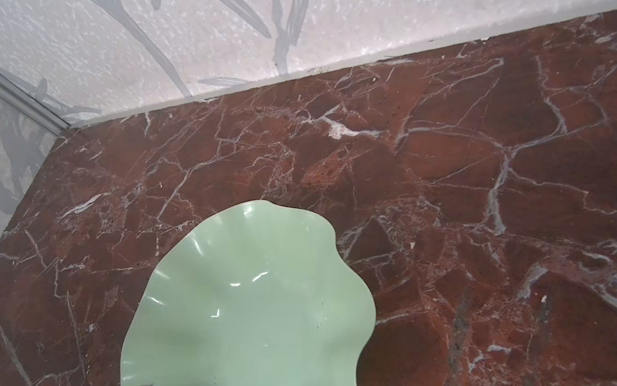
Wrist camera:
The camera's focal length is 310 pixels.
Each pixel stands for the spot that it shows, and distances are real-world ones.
d(the point at 476,26, the point at 267,270):
15 inches
spatial distance the point at 24,19 to the point at 49,71:
4 inches
the point at 467,107 depth from viewpoint:
13 inches
closer one (the point at 24,19, the point at 267,270):
The point at 267,270
the point at 6,325 → the point at 173,8 length:
20 inches
the point at 49,71-the point at 6,325 closer to camera:
The point at 6,325
